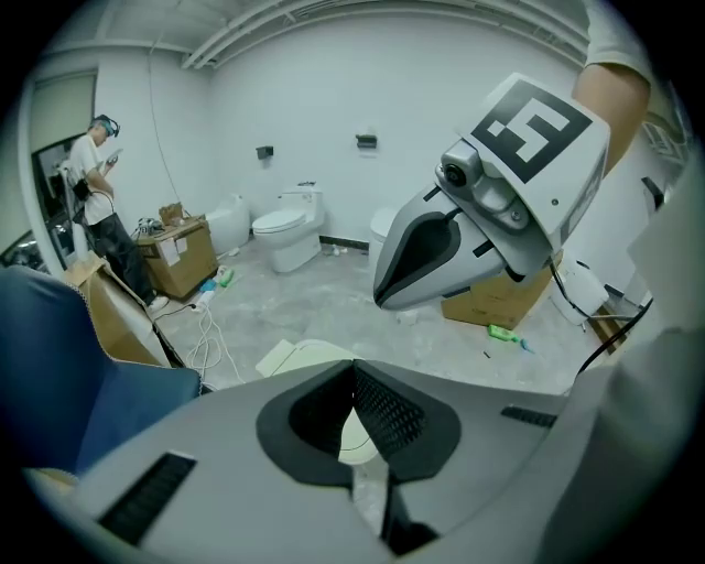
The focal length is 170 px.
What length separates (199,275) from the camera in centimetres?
114.8

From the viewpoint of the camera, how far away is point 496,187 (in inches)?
3.13

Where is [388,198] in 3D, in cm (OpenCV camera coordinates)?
(37.7, -80.3, 155.9)

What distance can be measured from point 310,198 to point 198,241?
3.399ft

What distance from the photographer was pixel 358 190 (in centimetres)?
158.9

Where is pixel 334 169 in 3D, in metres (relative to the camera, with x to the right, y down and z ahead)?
(-0.166, -1.126, 1.528)

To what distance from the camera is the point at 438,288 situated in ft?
0.375

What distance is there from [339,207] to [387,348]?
1486mm

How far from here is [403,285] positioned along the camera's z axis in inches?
5.37

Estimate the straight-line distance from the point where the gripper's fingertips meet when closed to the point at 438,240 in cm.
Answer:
12.7

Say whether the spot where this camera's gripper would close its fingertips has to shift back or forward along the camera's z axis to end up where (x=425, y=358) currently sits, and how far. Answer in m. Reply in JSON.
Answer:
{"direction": "forward", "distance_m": 0.726}

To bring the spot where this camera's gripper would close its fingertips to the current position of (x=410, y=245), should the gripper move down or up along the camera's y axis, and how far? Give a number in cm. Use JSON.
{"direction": "up", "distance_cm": 8.5}

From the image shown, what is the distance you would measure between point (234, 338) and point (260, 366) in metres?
0.705

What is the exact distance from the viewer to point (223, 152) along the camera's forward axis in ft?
5.421

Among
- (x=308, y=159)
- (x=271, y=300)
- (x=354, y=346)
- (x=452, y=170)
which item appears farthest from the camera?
(x=308, y=159)

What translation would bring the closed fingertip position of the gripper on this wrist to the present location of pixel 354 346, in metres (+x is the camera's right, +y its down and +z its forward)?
(0.012, 0.324, 0.784)

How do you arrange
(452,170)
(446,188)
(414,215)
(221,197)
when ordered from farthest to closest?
(221,197) → (414,215) → (446,188) → (452,170)

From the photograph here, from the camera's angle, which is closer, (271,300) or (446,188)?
(446,188)

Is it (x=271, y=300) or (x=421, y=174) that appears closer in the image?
(x=271, y=300)

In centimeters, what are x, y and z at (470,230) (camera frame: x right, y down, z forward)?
(8.6, -3.4, 10.2)

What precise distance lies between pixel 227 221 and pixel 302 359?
1.974 metres

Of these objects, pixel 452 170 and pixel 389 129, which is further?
pixel 389 129

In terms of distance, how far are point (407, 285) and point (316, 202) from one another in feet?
5.088

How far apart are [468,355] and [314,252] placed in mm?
1590

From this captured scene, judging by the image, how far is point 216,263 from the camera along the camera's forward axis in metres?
1.327

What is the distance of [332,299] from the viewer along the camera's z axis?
1.208 meters

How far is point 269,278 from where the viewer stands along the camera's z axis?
4.529 ft
